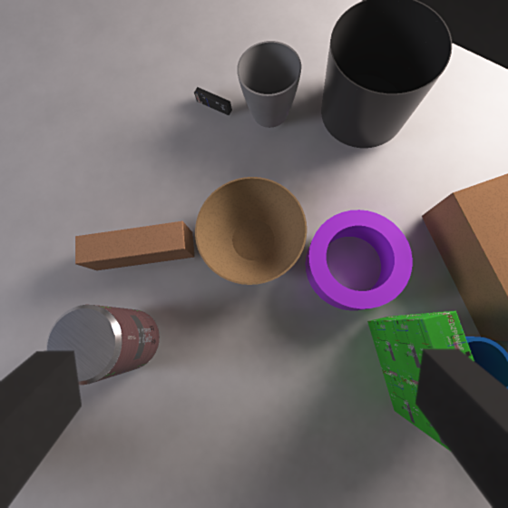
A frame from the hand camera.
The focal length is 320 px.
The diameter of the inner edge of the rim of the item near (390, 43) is 12.5 cm.
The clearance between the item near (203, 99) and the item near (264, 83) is 2.5 cm.
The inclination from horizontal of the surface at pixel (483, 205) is 0 degrees.
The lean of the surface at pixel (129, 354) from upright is 0 degrees.
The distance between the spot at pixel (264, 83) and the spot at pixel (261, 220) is 19.4 cm.
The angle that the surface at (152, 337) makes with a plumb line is 0 degrees.
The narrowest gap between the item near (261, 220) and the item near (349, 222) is 0.7 cm.
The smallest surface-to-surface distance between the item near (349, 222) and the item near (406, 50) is 10.6 cm.
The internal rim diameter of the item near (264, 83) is 7.3 cm.
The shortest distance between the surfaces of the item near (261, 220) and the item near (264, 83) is 9.1 cm.
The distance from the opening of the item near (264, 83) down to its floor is 7.8 cm.
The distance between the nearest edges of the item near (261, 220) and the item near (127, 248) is 1.5 cm.
